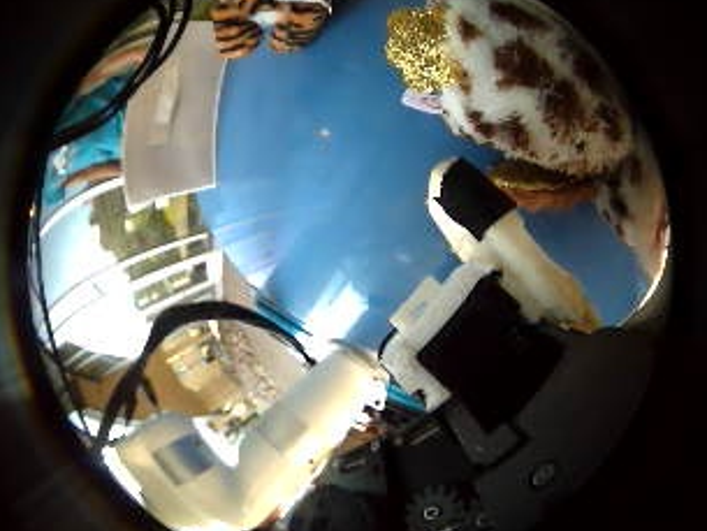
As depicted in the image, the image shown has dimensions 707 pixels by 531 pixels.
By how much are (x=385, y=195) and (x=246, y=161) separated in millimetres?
174

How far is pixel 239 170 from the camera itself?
0.177m

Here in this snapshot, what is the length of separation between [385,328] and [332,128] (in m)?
0.157

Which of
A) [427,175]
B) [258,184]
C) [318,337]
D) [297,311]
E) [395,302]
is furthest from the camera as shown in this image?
[318,337]

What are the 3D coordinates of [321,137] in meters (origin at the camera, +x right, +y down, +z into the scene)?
(-0.023, -0.091, 0.107)

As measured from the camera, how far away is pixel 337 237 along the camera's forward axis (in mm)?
134

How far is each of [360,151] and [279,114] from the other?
96 mm

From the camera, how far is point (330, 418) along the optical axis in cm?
16.9

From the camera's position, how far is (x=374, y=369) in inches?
8.70

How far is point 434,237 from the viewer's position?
96 mm

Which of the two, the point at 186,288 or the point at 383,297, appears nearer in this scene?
the point at 383,297

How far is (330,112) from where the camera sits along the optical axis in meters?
0.096

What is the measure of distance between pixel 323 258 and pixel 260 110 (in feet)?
0.549

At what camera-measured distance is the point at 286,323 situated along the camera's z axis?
35.5 centimetres

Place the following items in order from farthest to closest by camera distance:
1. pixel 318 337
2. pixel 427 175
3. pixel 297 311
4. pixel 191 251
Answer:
pixel 191 251
pixel 318 337
pixel 297 311
pixel 427 175

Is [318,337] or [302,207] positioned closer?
[302,207]

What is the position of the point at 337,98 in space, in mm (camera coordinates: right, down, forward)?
(-10, -112, 89)

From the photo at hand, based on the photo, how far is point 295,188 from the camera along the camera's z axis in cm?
13.9

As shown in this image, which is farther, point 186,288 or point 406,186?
point 186,288

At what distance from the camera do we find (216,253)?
2.425 m

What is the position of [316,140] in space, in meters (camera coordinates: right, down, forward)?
(-0.027, -0.092, 0.110)

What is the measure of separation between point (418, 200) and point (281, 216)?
12.8cm

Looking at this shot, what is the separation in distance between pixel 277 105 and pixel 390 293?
0.626 ft
